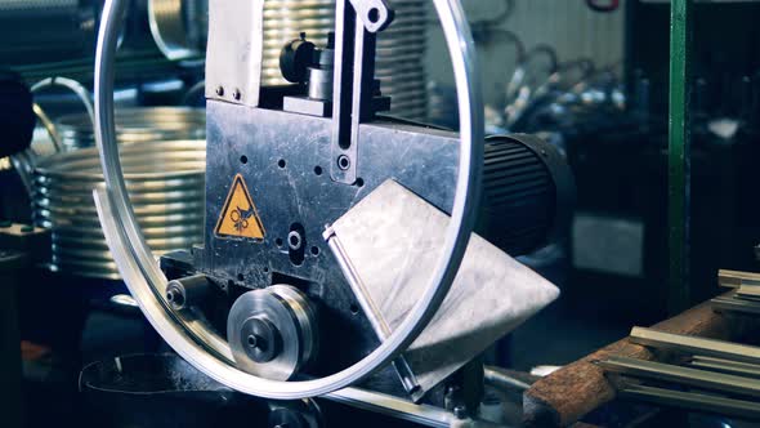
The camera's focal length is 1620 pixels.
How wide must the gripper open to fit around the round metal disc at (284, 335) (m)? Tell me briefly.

Around 0.15 m across.

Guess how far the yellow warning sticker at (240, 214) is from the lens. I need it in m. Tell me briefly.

Estimated at 2.79 m.

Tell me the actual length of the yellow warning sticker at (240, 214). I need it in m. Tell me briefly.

Somewhere around 0.11 m.

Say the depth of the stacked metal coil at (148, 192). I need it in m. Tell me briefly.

The camera is 3.42 m from the stacked metal coil at (148, 192).

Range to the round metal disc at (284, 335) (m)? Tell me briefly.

2.68 m.

